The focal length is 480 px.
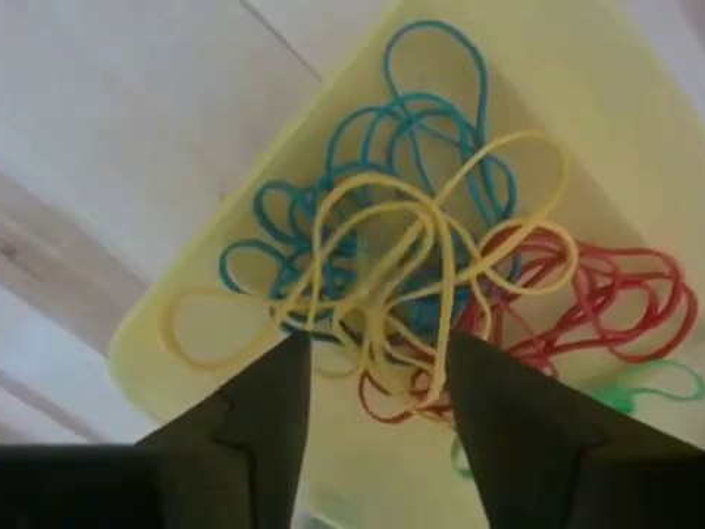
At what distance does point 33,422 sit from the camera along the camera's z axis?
0.647 feet

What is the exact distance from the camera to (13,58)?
138mm

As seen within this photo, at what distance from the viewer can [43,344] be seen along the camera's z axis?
18.1 cm

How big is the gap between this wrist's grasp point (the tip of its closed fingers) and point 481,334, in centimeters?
7.4

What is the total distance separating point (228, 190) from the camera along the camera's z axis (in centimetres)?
15.8

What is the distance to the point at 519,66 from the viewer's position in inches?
5.74

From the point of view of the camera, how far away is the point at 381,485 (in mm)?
218

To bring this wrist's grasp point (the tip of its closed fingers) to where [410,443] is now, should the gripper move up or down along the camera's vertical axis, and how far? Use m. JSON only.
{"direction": "down", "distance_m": 0.058}

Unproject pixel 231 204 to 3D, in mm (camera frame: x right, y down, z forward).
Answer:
(-41, -20, 160)

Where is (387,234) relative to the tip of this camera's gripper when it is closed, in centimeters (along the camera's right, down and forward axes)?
(0.5, -2.9, 4.7)

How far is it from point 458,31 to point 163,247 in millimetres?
119

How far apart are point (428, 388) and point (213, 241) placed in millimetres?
96

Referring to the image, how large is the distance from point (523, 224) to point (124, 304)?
0.14m

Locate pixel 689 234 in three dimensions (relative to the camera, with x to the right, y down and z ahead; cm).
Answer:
(11.9, -1.1, 17.1)

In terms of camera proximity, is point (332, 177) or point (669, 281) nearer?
point (332, 177)

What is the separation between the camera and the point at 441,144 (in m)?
0.15

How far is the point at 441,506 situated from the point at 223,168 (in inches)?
7.20

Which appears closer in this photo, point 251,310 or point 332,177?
point 332,177

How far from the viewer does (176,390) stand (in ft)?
0.63

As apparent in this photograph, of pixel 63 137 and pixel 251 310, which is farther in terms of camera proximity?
pixel 251 310

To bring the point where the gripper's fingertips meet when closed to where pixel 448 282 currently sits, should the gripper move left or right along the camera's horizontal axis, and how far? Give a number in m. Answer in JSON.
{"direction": "right", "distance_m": 0.023}

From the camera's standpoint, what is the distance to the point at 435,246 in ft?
0.49

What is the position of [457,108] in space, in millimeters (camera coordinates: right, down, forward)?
(33, -49, 150)

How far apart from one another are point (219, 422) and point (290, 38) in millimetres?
116

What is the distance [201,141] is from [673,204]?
0.526 feet
